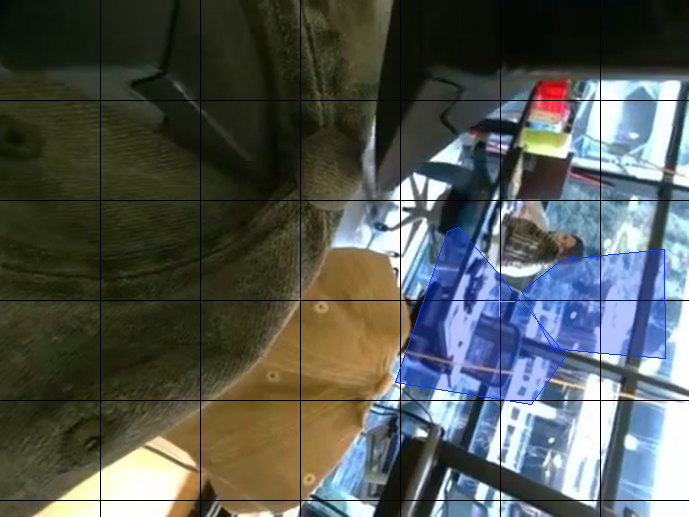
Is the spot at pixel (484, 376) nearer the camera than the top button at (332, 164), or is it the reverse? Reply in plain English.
Looks like the top button at (332, 164).
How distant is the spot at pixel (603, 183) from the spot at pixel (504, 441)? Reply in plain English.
Straight line: 7ft.
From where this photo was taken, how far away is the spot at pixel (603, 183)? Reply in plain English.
Approximately 11ft.
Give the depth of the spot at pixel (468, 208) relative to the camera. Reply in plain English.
Looks like 9ft.
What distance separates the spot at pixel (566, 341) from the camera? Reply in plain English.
Its depth is about 10ft.
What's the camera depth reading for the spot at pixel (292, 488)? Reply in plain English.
About 1ft from the camera.
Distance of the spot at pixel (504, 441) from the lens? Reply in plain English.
Its depth is about 10ft.
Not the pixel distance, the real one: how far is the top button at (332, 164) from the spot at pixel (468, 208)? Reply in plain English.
~9ft
